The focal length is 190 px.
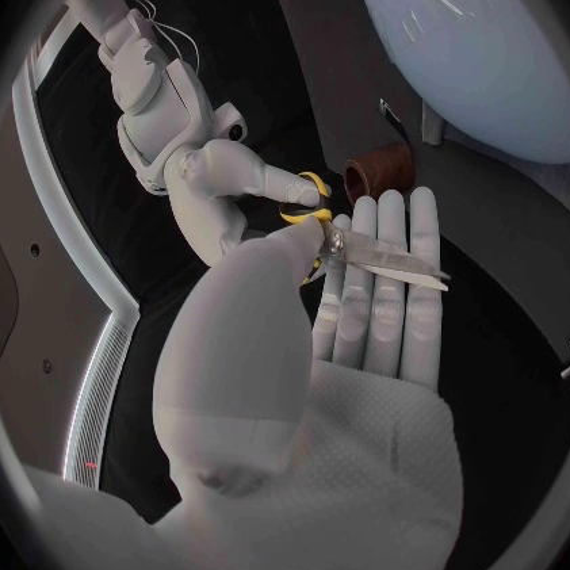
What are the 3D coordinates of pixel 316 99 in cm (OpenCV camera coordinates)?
(10.0, -49.9, 48.6)

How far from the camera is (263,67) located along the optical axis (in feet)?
2.10

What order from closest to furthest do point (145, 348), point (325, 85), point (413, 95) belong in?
1. point (413, 95)
2. point (325, 85)
3. point (145, 348)

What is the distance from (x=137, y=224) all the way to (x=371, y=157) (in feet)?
4.69

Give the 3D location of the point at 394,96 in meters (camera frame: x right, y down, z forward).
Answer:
(0.183, -0.251, 0.208)

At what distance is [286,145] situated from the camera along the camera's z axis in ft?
2.98

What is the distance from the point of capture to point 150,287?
1.33 metres

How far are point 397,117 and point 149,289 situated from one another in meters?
1.77

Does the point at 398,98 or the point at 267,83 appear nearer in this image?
the point at 398,98

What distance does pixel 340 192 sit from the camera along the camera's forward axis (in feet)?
3.20

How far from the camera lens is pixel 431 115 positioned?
15.7cm

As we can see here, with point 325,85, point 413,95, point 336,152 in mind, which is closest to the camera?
point 413,95

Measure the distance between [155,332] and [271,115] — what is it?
1.31 m

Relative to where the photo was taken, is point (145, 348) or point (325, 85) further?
point (145, 348)

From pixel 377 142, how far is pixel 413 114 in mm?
127

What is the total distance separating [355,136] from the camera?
0.38 m

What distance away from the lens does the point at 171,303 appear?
1.19 metres

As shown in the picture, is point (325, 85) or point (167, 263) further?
point (167, 263)

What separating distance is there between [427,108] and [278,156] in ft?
3.00

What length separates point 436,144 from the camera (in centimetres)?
17.3

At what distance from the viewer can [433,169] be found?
0.20 m

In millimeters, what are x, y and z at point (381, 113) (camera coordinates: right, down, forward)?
(179, -257, 253)

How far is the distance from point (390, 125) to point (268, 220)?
0.96 metres
